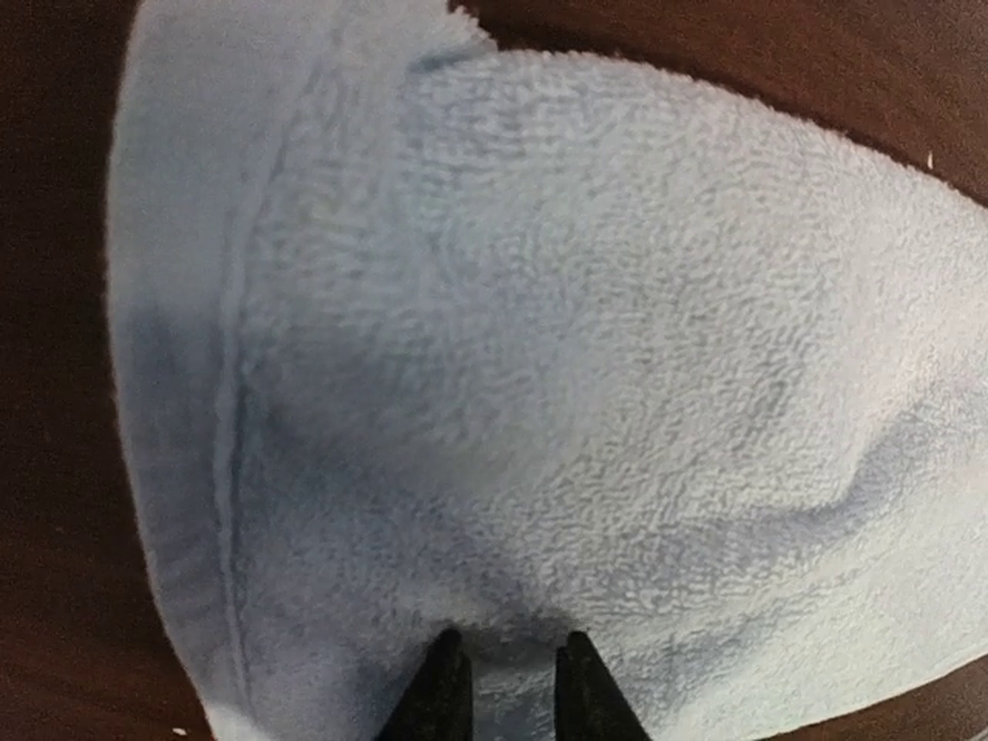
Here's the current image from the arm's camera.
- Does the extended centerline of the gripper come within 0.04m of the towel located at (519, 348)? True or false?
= False.
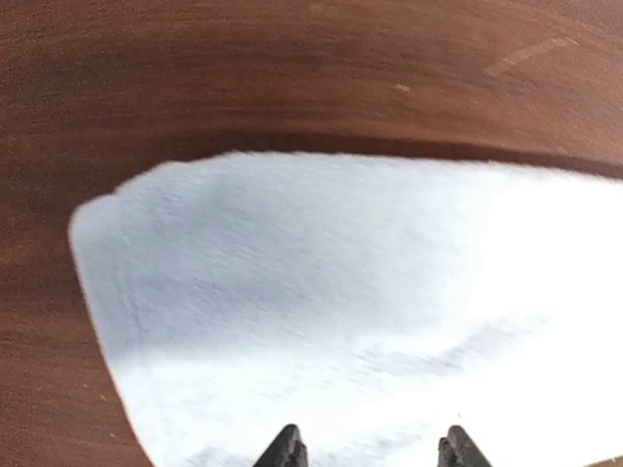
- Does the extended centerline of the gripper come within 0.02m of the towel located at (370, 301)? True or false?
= True.
